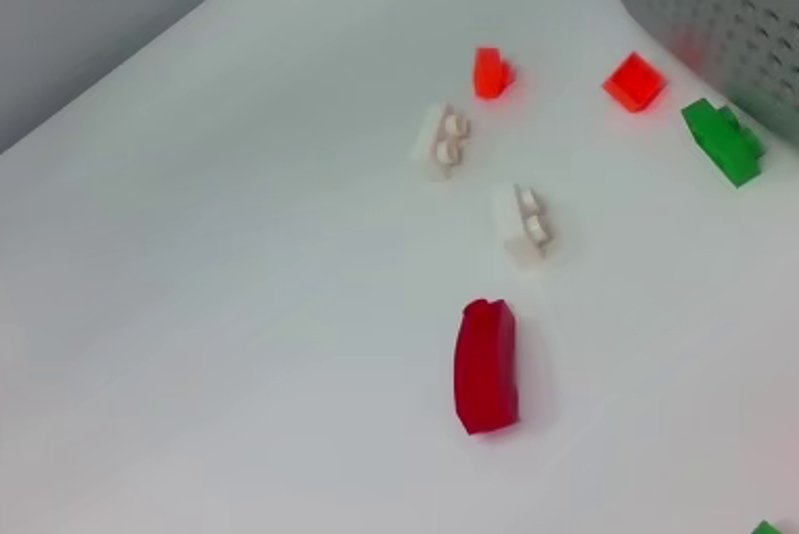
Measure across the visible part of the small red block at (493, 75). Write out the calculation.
True size: about 2.2 cm
Endpoints: (493, 47), (493, 99)
Apparent size = 99 - 47 = 52 px
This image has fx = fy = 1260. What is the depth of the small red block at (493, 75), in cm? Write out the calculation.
Depth = focal length * true size / apparent size = 1260 * 2.2 / 52 = 53.3 cm
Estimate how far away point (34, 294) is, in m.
0.636
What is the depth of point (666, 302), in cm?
39.5
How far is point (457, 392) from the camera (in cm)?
39.4
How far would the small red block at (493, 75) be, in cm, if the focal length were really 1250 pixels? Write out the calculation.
Depth = focal length * true size / apparent size = 1250 * 2.2 / 52 = 52.9 cm
